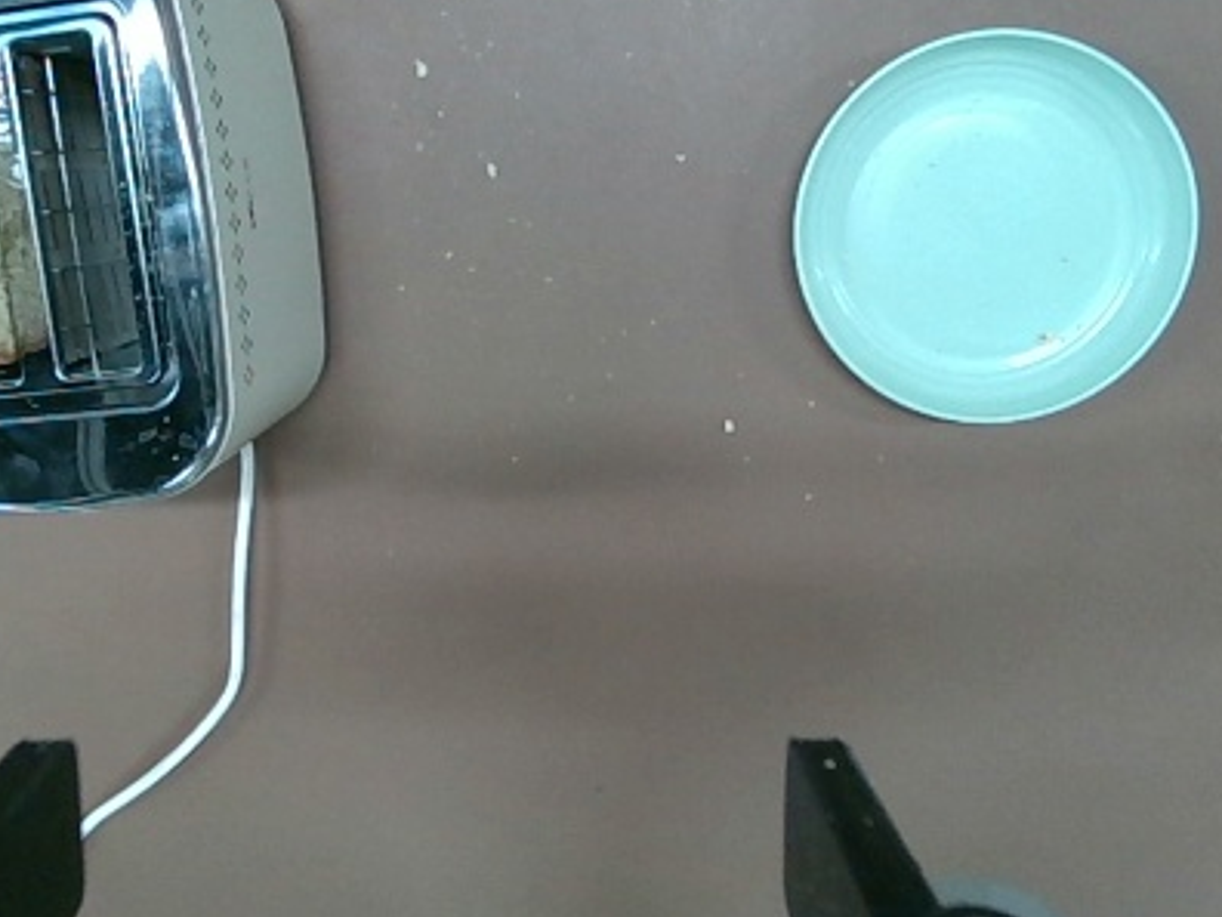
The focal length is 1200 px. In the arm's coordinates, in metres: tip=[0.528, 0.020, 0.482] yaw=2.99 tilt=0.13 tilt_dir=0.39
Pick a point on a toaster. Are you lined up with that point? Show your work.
Toaster: pixel (69, 192)
Where the gripper would land: (600, 286)
Offset right in the picture ~ -0.209 m
Offset up in the picture ~ 0.063 m
Picture right, in the arm's axes = (cos(yaw), sin(yaw)) = (cos(2.99), sin(2.99)) = (-0.989, 0.151)
Picture up, in the arm's axes = (-sin(yaw), cos(yaw)) = (-0.151, -0.989)
Move = offset right * picture right + offset up * picture up = -0.209 * (-0.989, 0.151) + 0.063 * (-0.151, -0.989) = (0.197, -0.094) m
New position = tip + move = (0.528, 0.020) + (0.197, -0.094) = (0.725, -0.074) m
Distance to move = sqrt(0.197**2 + (-0.094)**2) = 0.218 m
Lined up (within 0.02 m)? 0.218 >= 0.02, so no
